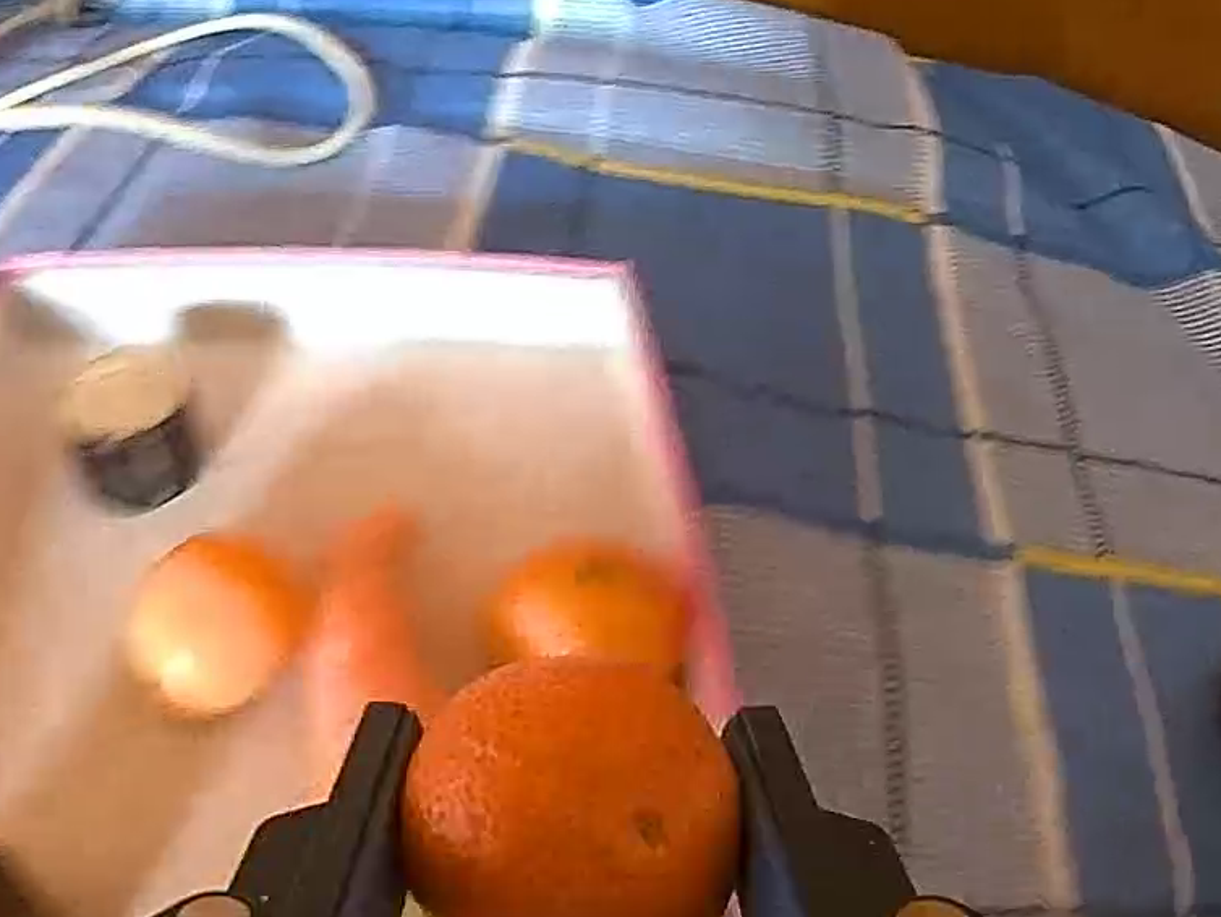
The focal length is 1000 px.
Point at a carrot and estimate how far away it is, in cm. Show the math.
Pixel: (363, 653)
Edge pixels: (307, 655), (416, 641)
Apparent span = √((416 - 307)² + (655 - 641)²) = 110 px
Real span ≈ 2.3 cm
Depth = focal length × real span / apparent span = 1000 × 2.3 / 110 = 20.9 cm
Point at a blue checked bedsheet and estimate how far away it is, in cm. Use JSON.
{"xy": [1046, 404], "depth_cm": 31.0}
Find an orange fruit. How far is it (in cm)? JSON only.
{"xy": [570, 799], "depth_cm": 9.2}
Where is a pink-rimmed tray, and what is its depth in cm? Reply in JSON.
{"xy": [472, 389], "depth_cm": 27.6}
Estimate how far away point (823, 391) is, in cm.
30.1
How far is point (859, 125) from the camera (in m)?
0.382
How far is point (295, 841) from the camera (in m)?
0.087
